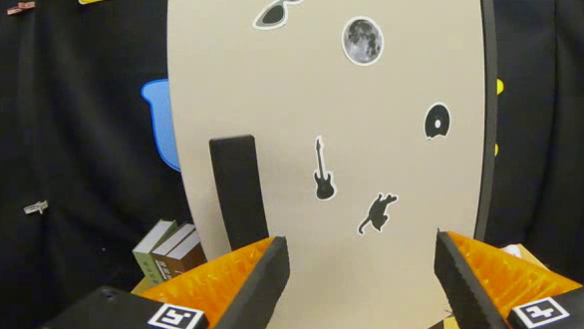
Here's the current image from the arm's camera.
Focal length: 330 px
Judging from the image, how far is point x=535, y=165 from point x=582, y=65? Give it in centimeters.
54.3

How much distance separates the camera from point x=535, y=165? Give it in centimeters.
113.2

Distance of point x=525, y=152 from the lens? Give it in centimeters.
110.5

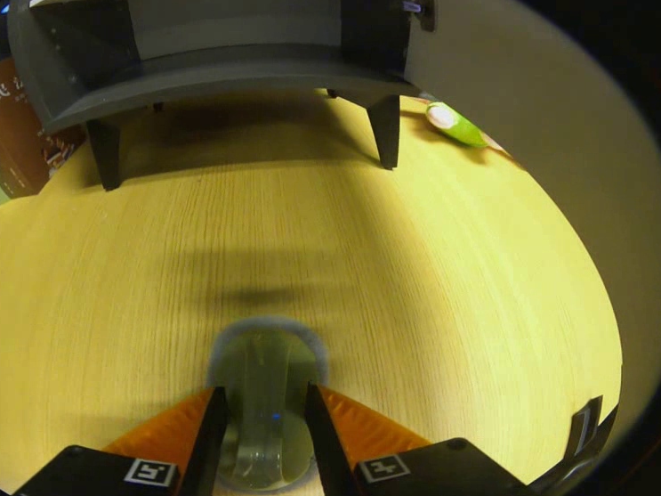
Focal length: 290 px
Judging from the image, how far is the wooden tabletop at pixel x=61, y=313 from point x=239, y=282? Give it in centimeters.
17.2

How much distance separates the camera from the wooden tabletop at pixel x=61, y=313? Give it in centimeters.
16.8

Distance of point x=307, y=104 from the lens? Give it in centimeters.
45.2

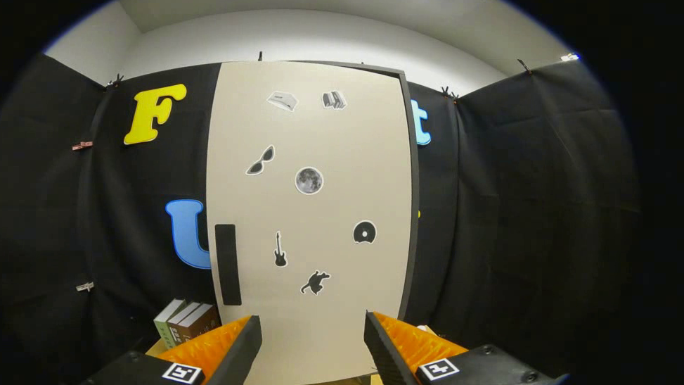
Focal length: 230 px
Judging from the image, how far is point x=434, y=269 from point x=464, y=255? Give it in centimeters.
21.7

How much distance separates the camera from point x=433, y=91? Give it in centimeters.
125.5

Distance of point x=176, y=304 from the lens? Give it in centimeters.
44.8

